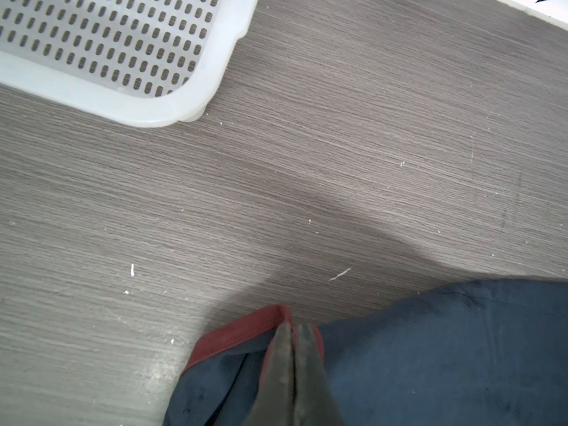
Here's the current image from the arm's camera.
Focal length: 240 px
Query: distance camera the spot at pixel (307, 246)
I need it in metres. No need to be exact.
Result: From the viewpoint of this photo, the spot at pixel (307, 246) is 0.23 m away.
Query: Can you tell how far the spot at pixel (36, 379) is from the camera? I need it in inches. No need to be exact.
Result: In camera coordinates, the spot at pixel (36, 379) has a depth of 8 in.
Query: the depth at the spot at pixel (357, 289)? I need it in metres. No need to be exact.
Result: The spot at pixel (357, 289) is at a depth of 0.23 m.
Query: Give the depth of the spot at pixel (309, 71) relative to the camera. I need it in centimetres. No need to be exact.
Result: The estimated depth of the spot at pixel (309, 71) from the camera is 24 cm.
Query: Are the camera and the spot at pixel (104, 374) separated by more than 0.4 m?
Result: no
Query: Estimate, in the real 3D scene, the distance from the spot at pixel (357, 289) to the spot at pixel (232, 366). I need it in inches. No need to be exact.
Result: The distance of the spot at pixel (357, 289) from the spot at pixel (232, 366) is about 5 in.
